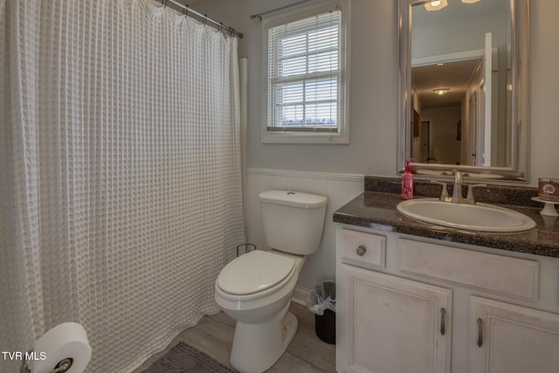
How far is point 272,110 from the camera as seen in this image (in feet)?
6.90

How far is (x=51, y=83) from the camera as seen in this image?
44.2 inches

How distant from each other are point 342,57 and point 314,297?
1.51 m

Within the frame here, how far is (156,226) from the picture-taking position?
5.18 ft

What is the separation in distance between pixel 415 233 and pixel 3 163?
1525 mm

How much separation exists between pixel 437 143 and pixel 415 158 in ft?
0.44

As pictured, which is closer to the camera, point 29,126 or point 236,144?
point 29,126

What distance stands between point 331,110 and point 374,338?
132 cm

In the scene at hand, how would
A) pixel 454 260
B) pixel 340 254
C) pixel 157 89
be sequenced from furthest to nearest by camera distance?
1. pixel 157 89
2. pixel 340 254
3. pixel 454 260

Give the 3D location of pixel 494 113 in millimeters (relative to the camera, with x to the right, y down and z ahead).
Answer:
(1074, -362, 1425)

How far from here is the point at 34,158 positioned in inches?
42.1

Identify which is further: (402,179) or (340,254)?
(402,179)

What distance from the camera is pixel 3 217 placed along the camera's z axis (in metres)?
1.04

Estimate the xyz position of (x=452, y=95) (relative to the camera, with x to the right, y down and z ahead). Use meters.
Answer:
(0.92, -0.48, 1.52)

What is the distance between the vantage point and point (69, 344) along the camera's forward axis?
0.54 metres

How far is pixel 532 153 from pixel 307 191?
1.20 meters

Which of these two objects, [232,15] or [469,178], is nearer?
[469,178]

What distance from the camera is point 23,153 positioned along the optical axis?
1028 mm

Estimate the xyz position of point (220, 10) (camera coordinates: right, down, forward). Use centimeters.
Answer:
(-47, -141, 228)

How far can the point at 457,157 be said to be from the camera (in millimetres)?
1529

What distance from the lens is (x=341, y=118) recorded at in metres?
1.82

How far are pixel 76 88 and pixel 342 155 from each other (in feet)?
4.67

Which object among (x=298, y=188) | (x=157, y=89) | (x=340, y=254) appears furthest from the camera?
(x=298, y=188)
